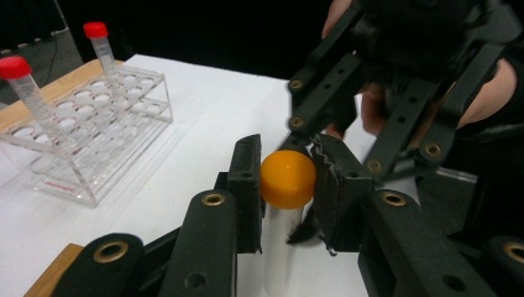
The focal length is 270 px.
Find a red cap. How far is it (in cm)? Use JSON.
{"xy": [15, 68], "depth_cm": 22.0}
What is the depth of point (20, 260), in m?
0.227
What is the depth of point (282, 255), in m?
0.115
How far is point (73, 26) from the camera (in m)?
1.198
